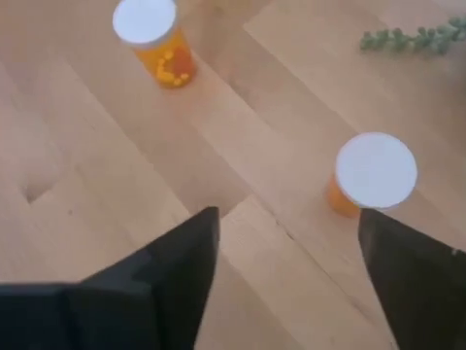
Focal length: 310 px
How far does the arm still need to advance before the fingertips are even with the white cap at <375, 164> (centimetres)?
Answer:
Still 7 cm.
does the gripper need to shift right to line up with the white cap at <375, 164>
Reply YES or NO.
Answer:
YES
